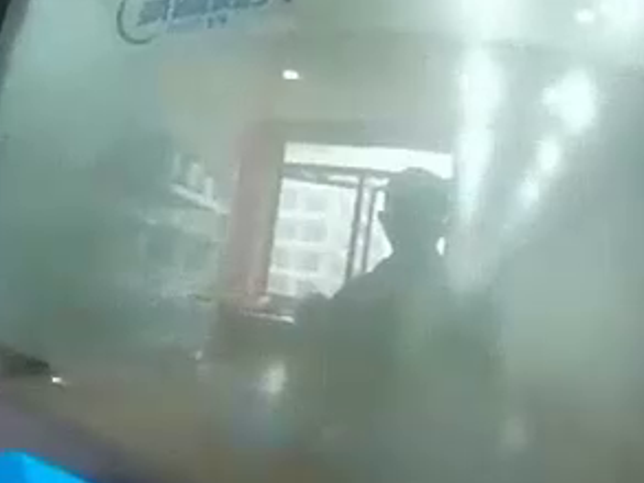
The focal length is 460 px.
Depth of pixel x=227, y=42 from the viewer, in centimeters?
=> 47.2 centimeters
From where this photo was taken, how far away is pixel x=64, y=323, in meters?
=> 0.488 meters
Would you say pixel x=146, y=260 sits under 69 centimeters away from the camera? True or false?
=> true
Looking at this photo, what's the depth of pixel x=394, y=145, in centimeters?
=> 40.9 centimeters
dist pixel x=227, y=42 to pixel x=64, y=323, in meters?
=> 0.380 meters
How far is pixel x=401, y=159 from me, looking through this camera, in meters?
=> 0.405 meters
